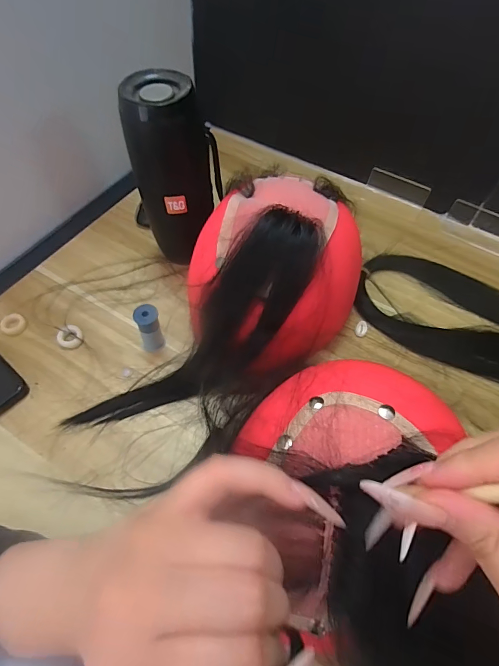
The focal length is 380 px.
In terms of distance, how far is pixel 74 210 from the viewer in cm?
47.3

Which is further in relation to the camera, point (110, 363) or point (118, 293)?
point (118, 293)

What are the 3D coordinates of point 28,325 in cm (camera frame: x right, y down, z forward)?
(-22.2, -0.7, 38.0)

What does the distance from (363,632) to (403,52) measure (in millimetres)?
697

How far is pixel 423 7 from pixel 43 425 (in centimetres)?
71.2

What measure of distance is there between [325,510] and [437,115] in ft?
2.053

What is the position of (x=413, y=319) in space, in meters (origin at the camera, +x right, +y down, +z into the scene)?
(0.179, -0.014, 0.414)

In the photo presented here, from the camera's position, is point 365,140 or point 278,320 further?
point 365,140

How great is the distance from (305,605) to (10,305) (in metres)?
0.379

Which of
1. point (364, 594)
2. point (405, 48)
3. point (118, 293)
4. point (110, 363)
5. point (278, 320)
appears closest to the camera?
point (364, 594)

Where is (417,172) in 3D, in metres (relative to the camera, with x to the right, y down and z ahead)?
(0.263, -0.251, 0.593)

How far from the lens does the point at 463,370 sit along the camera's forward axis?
1.296 ft

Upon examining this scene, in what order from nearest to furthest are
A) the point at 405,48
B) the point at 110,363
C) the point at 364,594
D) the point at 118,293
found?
the point at 364,594
the point at 110,363
the point at 118,293
the point at 405,48

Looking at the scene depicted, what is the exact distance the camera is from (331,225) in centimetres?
31.5

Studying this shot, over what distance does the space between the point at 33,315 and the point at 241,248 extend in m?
0.237

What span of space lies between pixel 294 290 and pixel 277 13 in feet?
1.605

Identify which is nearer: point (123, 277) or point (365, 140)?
point (123, 277)

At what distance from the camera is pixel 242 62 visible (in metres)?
0.564

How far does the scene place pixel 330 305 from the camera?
1.028ft

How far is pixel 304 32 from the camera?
1.839 feet

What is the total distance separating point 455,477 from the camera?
13.4 centimetres

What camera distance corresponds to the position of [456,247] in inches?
18.72

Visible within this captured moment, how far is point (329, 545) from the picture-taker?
7.66 inches
